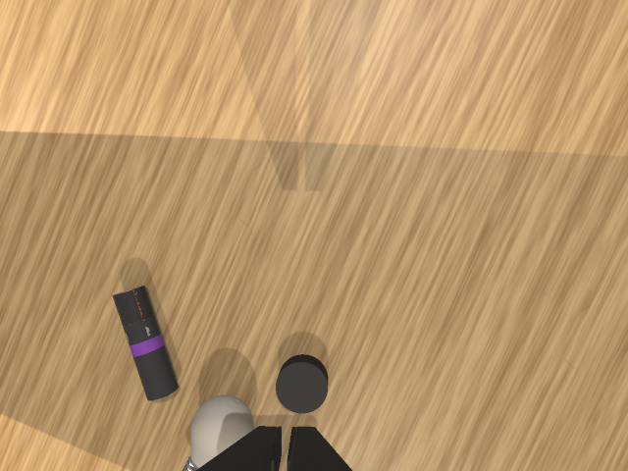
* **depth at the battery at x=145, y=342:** 7.7 in
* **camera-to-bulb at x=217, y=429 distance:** 7.2 in
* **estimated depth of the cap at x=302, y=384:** 7.7 in
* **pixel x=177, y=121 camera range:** 8.1 in
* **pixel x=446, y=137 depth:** 7.8 in
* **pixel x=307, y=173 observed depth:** 8.0 in
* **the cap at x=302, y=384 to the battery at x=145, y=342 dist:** 2.8 in
